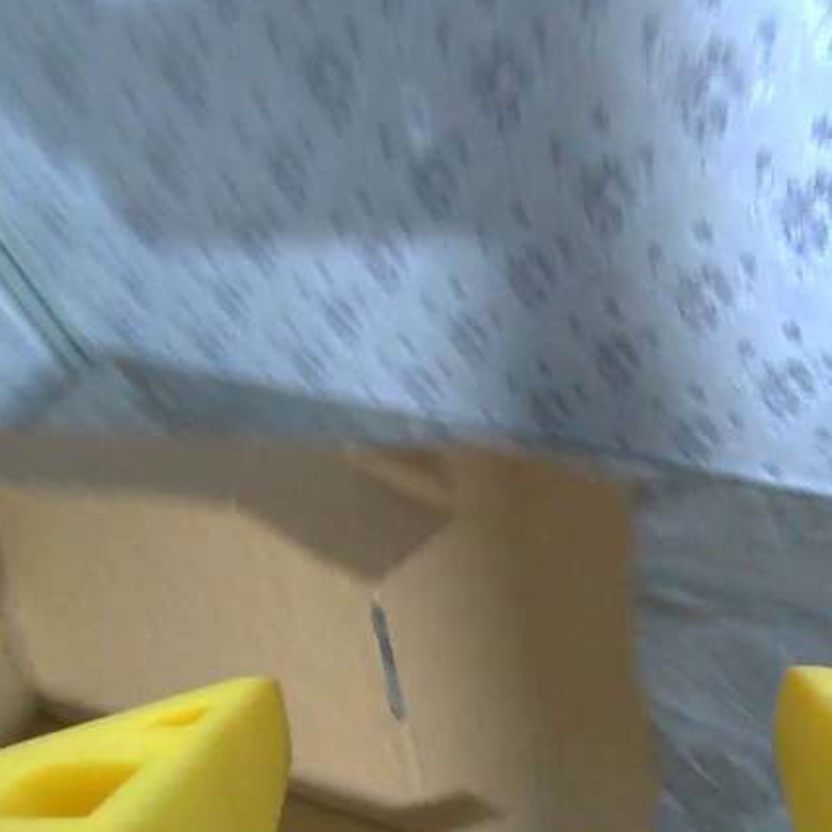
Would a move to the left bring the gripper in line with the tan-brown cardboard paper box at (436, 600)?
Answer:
Yes
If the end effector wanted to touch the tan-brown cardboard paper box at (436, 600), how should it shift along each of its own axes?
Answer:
2.5 centimetres left / 6.5 centimetres down / 10.3 centimetres forward
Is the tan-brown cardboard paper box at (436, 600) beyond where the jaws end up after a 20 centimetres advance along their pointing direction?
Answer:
No
